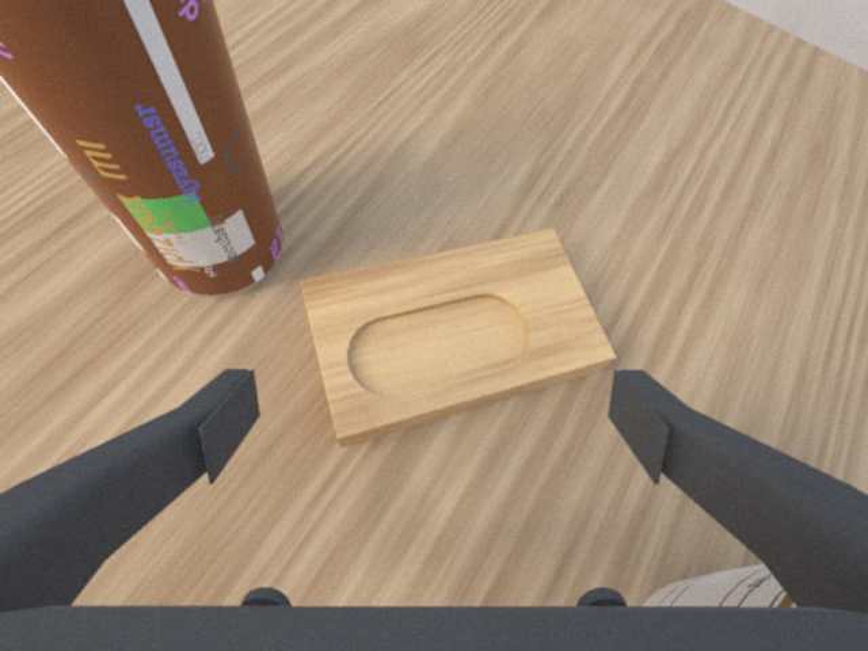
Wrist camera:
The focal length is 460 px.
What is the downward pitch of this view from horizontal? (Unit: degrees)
65°
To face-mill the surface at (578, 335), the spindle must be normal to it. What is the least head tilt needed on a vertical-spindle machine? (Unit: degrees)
0°
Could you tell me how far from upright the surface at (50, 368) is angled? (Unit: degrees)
90°
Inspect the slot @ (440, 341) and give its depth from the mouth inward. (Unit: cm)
0.4 cm
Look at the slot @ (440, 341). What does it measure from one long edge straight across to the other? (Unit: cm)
3.2 cm
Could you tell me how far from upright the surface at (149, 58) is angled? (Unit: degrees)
0°
